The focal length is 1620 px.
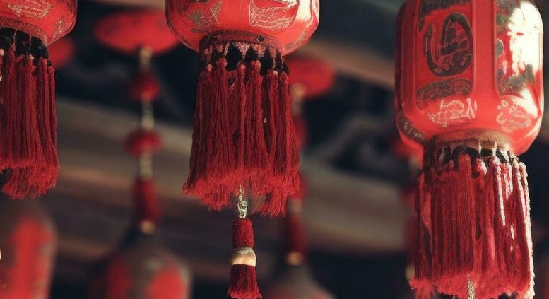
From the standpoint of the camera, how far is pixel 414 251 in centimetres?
284

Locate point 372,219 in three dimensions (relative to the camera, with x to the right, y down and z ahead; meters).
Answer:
(0.32, 0.23, 5.25)

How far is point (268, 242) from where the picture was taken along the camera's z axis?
5.40 metres

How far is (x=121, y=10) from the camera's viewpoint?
403cm

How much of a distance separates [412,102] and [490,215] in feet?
0.88

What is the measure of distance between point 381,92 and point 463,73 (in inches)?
81.8

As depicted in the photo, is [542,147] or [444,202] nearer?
[444,202]

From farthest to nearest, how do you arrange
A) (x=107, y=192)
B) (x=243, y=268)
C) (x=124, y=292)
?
(x=107, y=192)
(x=124, y=292)
(x=243, y=268)

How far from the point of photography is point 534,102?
2.88 m

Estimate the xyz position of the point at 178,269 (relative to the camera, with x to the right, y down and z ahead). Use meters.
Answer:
(-0.25, 0.31, 4.24)

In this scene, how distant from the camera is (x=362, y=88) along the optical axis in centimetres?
489

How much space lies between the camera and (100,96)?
4.60 meters

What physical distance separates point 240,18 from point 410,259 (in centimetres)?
235

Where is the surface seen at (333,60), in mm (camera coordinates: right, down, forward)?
(150, -224, 4096)

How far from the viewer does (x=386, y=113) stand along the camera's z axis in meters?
4.92

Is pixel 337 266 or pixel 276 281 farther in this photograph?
pixel 337 266

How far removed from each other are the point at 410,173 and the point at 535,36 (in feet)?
7.27

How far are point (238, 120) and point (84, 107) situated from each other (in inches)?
74.9

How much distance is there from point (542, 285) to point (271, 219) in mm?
1135

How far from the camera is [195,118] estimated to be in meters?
2.71

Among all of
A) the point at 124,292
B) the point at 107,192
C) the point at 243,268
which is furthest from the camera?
the point at 107,192

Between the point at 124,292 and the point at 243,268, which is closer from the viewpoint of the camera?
the point at 243,268

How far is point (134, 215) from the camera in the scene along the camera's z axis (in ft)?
14.1
